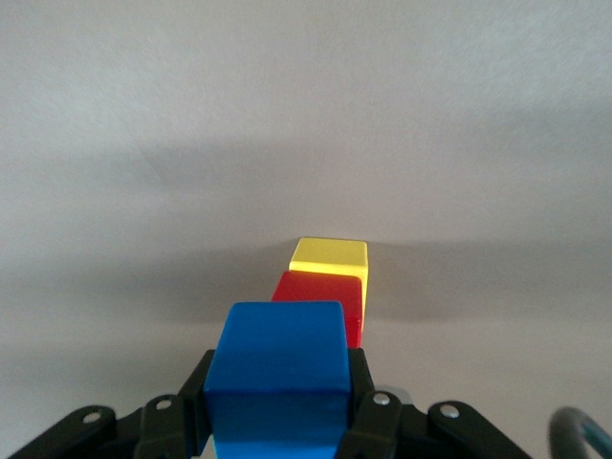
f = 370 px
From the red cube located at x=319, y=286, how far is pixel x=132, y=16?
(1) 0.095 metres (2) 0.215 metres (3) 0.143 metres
(2)

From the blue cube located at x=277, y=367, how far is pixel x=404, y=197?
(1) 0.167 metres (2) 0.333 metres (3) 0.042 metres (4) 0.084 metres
(1)

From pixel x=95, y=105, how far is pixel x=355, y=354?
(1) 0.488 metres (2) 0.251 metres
(2)

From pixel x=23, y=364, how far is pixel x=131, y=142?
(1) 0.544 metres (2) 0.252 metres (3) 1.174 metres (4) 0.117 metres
(2)

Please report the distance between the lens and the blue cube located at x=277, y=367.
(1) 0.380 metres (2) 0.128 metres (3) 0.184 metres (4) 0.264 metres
(2)

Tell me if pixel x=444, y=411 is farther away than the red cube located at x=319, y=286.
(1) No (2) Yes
(1)

